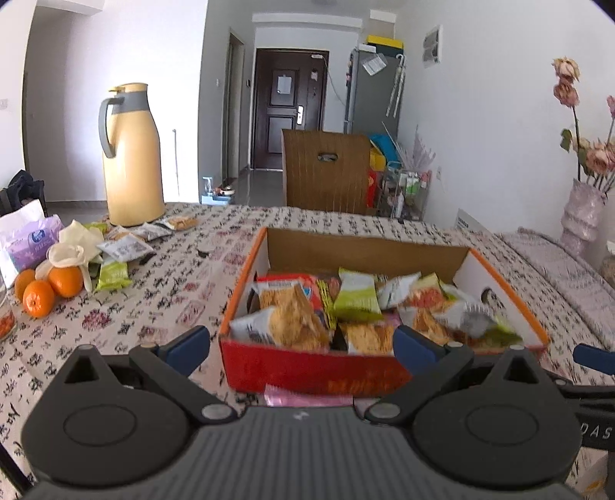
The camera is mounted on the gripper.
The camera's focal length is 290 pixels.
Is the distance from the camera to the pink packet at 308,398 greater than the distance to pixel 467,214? No
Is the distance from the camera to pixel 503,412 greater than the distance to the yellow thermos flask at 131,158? No
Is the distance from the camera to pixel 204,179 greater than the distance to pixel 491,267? Yes
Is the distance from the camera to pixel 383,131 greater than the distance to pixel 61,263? Yes
